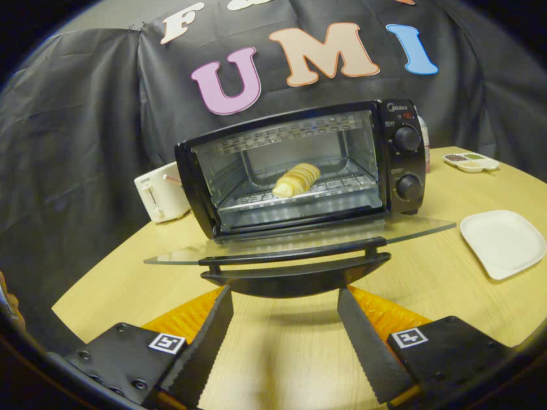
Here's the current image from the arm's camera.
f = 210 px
**Question:** Looking at this photo, what's the depth of the spot at pixel (315, 206)? (in cm) Just the number.
**Answer:** 35.1

**Question:** Looking at this photo, what's the depth of the spot at pixel (394, 250)? (in cm) Just the number.
**Answer:** 23.6

**Question:** Looking at this photo, what's the depth of the spot at pixel (183, 291)? (in cm) Just the number.
**Answer:** 27.1

**Question:** Looking at this photo, what's the depth of the spot at pixel (396, 184)? (in cm) Just the number.
**Answer:** 25.5

